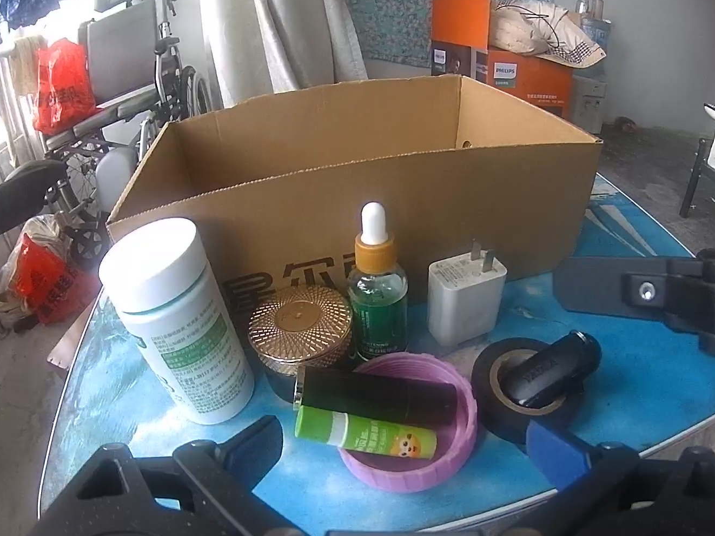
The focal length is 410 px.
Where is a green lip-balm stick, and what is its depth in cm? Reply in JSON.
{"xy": [350, 431], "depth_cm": 18.1}
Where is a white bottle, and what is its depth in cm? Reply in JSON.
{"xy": [158, 280], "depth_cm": 14.9}
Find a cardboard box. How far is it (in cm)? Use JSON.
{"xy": [461, 19], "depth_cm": 121.6}
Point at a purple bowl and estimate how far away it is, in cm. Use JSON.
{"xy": [386, 473], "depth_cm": 17.7}
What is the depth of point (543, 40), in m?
1.156
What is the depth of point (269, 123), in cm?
35.9
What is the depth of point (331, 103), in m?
0.367
